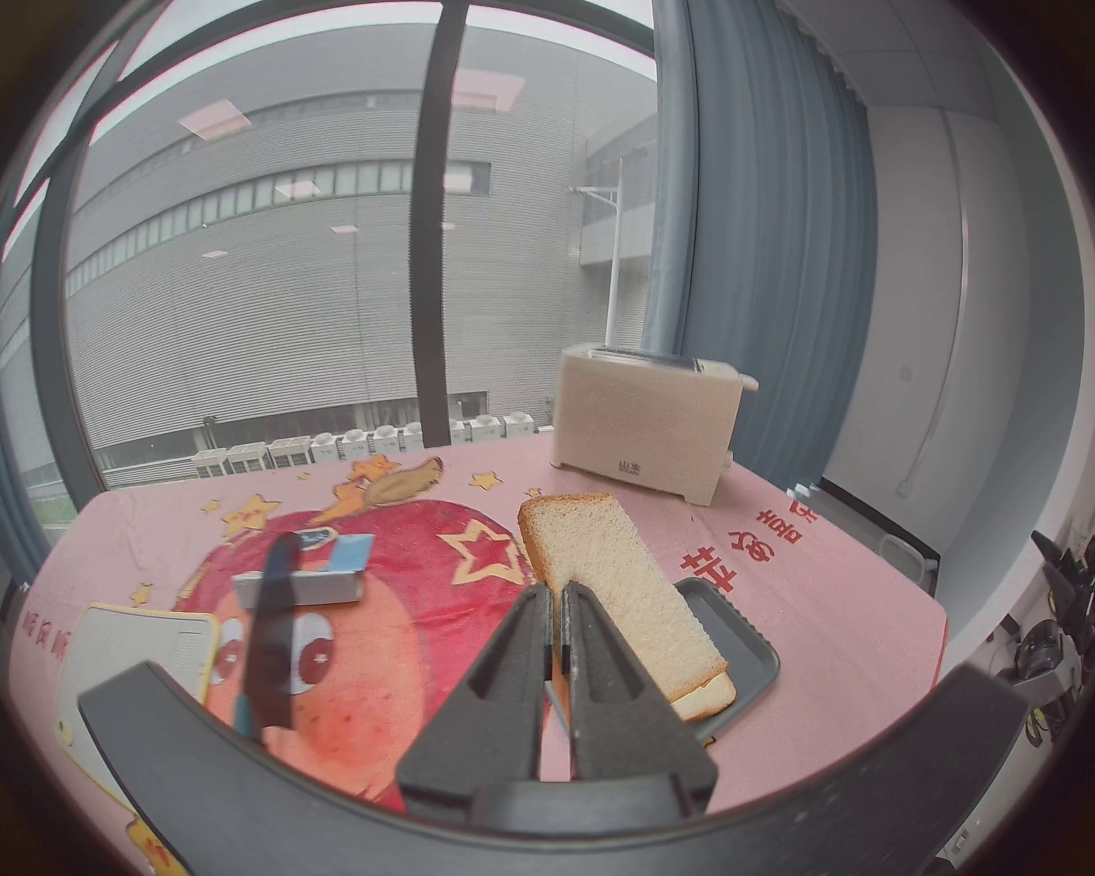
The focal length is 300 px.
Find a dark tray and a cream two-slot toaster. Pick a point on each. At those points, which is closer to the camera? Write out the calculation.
Dark tray: pixel (754, 661), depth ≈ 15.5 cm
Cream two-slot toaster: pixel (636, 418), depth ≈ 35.0 cm
Compare the depths: 15.5 < 35.0
Closer to the camera: dark tray
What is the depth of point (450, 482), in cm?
35.7
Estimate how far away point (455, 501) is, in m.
0.322
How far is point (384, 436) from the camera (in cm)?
82.8
